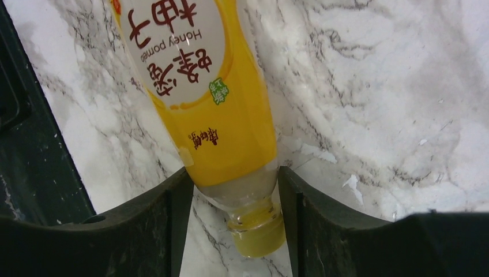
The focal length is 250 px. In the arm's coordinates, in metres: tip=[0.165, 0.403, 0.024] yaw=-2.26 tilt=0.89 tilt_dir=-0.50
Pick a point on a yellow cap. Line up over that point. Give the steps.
Yellow cap: pixel (259, 231)
Where the gripper would land: (234, 171)
Gap right in the picture ≈ 0.018 m
Gap up in the picture ≈ -0.027 m
Picture right, in the arm's axes = (cos(yaw), sin(yaw)) = (cos(-2.26), sin(-2.26)) = (-0.636, -0.772)
Picture up, in the arm's axes = (-sin(yaw), cos(yaw)) = (0.772, -0.636)
Move = gap right × picture right + gap up × picture up = 0.018 × (-0.636, -0.772) + (-0.027) × (0.772, -0.636) = (-0.032, 0.003) m
New position = tip + move = (0.165, 0.403) + (-0.032, 0.003) = (0.133, 0.406) m
Length of the move = √((-0.032)² + 0.003²) = 0.032 m
Already lined up (within 0.02 m)? 0.032 ≥ 0.02, so no
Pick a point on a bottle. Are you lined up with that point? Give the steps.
Bottle: pixel (187, 48)
Where the gripper would land: (234, 171)
Gap right in the picture ≈ -0.005 m
Gap up in the picture ≈ 0.054 m
Picture right, in the arm's axes = (cos(yaw), sin(yaw)) = (cos(-2.26), sin(-2.26)) = (-0.636, -0.772)
Picture up, in the arm's axes = (-sin(yaw), cos(yaw)) = (0.772, -0.636)
Move = gap right × picture right + gap up × picture up = -0.005 × (-0.636, -0.772) + 0.054 × (0.772, -0.636) = (0.045, -0.030) m
New position = tip + move = (0.165, 0.403) + (0.045, -0.030) = (0.210, 0.373) m
Length of the move = √(0.045² + (-0.030)²) = 0.054 m
Lined up (within 0.02 m)? 0.054 ≥ 0.02, so no
